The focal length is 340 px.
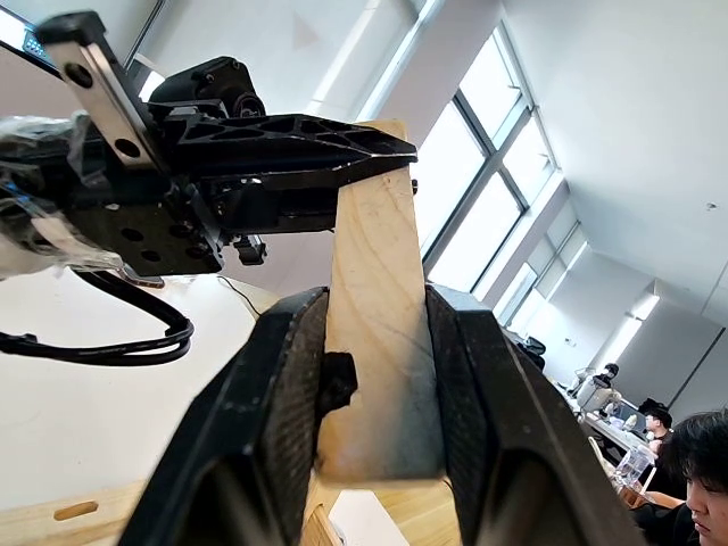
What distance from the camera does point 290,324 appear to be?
0.227ft

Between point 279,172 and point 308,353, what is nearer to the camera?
point 308,353

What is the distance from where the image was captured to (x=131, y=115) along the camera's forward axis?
0.391 ft

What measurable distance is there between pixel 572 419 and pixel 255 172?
0.437ft

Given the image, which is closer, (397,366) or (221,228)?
(397,366)

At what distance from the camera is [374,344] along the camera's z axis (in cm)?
8.9

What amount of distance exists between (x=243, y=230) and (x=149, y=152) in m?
0.05

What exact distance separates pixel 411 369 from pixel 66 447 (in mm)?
423

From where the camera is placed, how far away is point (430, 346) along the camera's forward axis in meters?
0.09

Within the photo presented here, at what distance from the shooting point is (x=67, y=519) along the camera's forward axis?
28.2 centimetres

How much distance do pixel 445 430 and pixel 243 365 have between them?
4.4 cm

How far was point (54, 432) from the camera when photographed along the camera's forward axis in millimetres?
343

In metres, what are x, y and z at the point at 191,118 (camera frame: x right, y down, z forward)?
(-0.075, -0.070, 0.145)

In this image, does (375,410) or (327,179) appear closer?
(375,410)

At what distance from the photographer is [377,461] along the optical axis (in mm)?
74

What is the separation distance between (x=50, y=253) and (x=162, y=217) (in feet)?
0.28

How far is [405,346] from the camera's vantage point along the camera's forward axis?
8.8 centimetres

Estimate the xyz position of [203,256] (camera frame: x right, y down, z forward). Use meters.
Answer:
(-0.078, -0.014, 0.161)

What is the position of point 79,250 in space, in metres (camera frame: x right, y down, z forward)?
(-0.143, -0.018, 0.169)

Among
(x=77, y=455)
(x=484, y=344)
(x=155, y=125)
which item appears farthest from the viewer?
(x=77, y=455)

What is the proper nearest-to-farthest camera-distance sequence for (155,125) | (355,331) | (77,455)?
(355,331), (155,125), (77,455)

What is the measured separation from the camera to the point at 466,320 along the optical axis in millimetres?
69

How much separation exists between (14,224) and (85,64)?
0.11m
